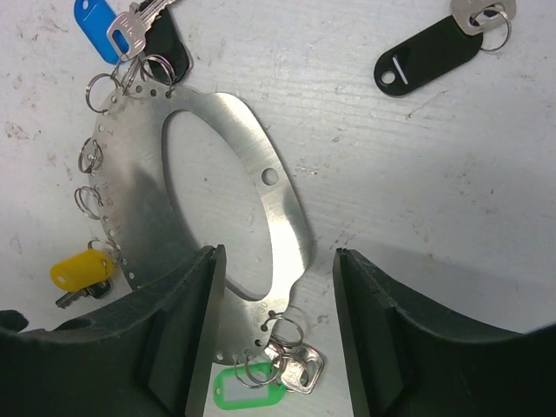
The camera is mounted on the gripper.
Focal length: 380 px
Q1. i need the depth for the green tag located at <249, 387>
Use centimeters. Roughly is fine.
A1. 22 cm

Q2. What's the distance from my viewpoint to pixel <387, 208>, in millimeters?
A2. 185 mm

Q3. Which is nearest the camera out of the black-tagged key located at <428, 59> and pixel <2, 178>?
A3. the black-tagged key located at <428, 59>

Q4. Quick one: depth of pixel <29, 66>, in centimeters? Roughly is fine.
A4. 24 cm

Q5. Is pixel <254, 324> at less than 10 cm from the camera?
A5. no

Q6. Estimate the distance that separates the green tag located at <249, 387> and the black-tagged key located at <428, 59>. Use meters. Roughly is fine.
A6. 0.20 m

